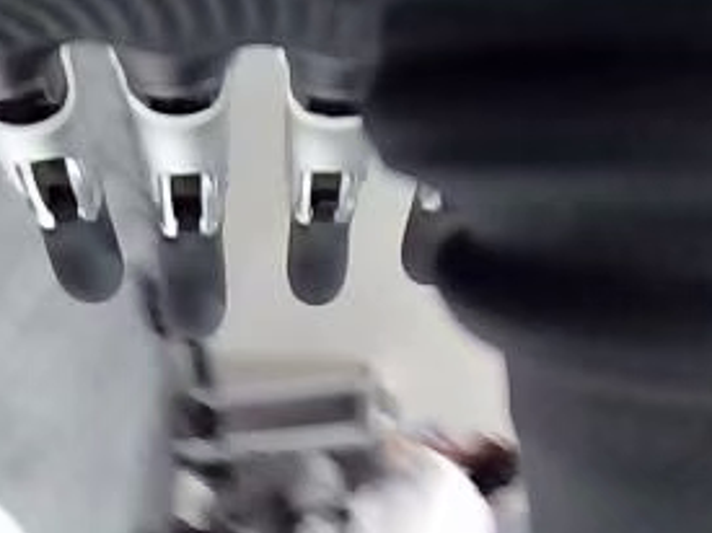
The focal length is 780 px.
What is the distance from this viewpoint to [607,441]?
69 mm

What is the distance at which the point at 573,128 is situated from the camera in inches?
2.41

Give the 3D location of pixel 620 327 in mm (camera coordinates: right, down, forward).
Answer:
(20, 5, 63)

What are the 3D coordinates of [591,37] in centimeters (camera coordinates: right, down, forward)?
(1.6, -1.5, 6.1)

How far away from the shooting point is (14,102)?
0.117m

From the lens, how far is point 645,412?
65mm

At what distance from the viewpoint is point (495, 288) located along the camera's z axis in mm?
67

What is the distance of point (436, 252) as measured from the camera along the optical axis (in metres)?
0.074

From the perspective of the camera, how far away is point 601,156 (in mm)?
61

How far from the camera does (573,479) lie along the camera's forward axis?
0.074 m

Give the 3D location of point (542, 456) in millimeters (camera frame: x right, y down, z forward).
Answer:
(18, 19, 77)

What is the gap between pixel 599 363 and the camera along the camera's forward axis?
6.4 centimetres
